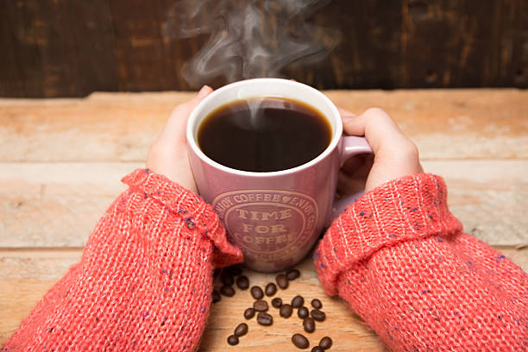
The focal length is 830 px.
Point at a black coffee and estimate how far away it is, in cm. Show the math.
Pixel: (264, 134)
Opposite edges: (197, 137), (330, 132)
Size in pixels = sqrt((330 - 197)^2 + (137 - 132)^2) = 133 px
True size ≈ 7.7 cm
Depth = focal length * true size / size in pixels = 830 * 7.7 / 133 = 48.1 cm
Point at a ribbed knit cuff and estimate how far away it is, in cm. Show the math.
Pixel: (385, 223)
Opposite edges: (316, 261), (445, 189)
Size in pixels = sqrt((445 - 316)^2 + (261 - 189)^2) = 148 px
True size ≈ 8.2 cm
Depth = focal length * true size / size in pixels = 830 * 8.2 / 148 = 46.0 cm
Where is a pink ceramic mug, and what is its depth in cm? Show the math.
Pixel: (276, 194)
Opposite edges: (266, 78), (278, 270)
Size in pixels = sqrt((278 - 266)^2 + (270 - 78)^2) = 192 px
True size ≈ 10.7 cm
Depth = focal length * true size / size in pixels = 830 * 10.7 / 192 = 46.3 cm
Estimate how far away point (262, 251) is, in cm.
49.5
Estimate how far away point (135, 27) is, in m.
0.639
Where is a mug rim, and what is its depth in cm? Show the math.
Pixel: (254, 173)
Opposite edges: (185, 132), (341, 125)
Size in pixels = sqrt((341 - 185)^2 + (132 - 125)^2) = 156 px
True size ≈ 8.6 cm
Depth = focal length * true size / size in pixels = 830 * 8.6 / 156 = 45.8 cm
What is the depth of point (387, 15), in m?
0.624
